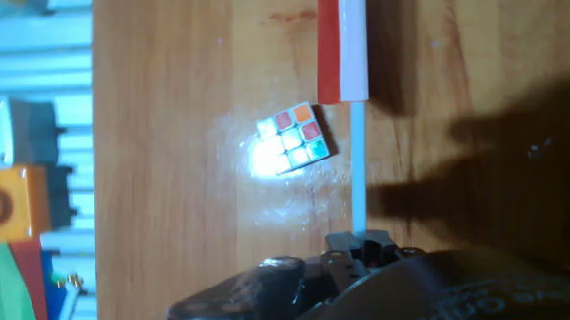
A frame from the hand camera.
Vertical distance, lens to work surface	47.2 centimetres
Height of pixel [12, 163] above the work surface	4.1 centimetres
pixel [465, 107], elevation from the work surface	0.0 centimetres
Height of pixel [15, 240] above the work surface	3.8 centimetres
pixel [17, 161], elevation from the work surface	3.5 centimetres
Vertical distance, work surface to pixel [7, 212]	4.2 centimetres
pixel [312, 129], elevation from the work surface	4.2 centimetres
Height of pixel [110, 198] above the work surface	0.0 centimetres
